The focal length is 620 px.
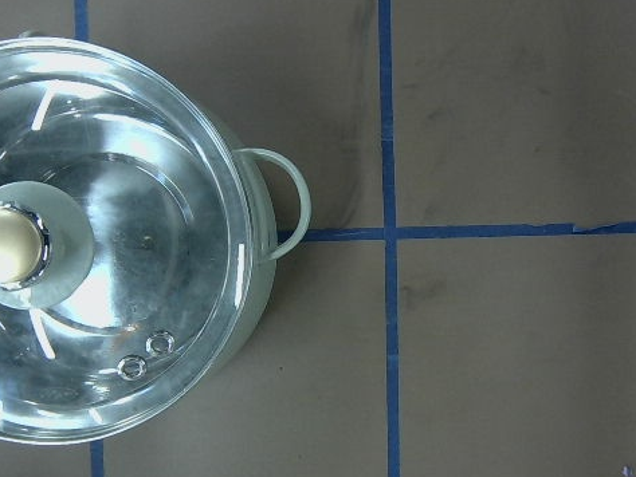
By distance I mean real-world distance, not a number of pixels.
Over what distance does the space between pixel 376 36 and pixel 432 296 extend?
0.216m

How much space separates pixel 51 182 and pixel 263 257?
163mm

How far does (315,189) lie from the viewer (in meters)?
0.508

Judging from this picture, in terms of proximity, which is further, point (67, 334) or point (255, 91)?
point (255, 91)

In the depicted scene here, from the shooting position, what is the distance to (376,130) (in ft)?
1.661

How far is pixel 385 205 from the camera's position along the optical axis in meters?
0.506

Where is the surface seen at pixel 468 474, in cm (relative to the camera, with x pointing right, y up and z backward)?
(12.6, -19.9, -50.3)

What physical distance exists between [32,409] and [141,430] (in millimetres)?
135

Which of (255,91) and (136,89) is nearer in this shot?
(136,89)

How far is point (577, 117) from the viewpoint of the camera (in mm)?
500

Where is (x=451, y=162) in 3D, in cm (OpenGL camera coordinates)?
(10.9, 6.2, -50.4)

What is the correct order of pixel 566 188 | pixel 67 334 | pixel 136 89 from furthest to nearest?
pixel 566 188, pixel 67 334, pixel 136 89

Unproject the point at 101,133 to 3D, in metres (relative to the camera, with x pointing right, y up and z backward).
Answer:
(-0.145, 0.070, -0.433)

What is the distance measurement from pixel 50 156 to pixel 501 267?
13.66 inches

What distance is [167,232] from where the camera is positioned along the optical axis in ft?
1.457

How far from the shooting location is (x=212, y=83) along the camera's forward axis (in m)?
0.511

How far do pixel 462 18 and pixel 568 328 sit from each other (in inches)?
10.65

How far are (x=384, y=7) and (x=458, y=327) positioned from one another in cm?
26.8

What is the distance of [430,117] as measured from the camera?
504 millimetres

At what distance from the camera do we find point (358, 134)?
1.662 ft

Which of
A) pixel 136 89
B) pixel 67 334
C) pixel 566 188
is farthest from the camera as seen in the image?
pixel 566 188

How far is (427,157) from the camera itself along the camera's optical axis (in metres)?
0.505
